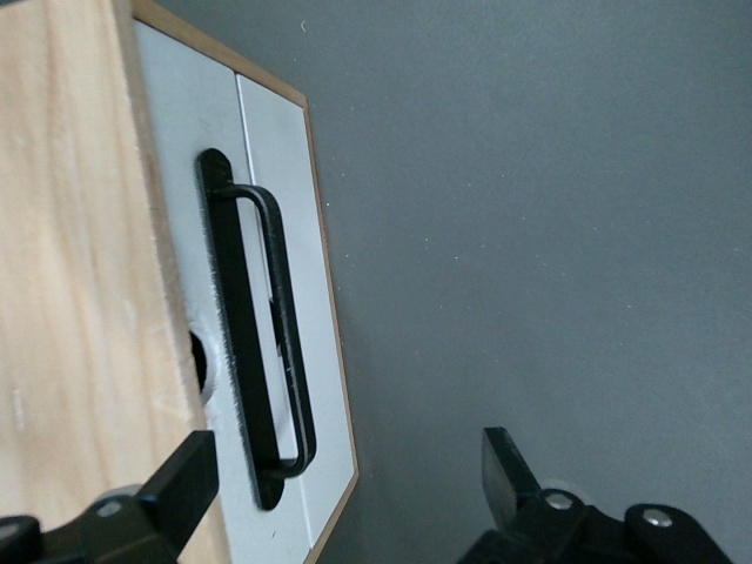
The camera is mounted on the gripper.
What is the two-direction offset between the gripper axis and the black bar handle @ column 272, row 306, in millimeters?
The gripper should go 49 millimeters left and 44 millimeters up.

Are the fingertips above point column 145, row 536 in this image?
Yes.

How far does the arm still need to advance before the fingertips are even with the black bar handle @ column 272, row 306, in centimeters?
Close to 9.0 centimeters.

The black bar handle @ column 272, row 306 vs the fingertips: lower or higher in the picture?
The black bar handle @ column 272, row 306 is higher in the picture.

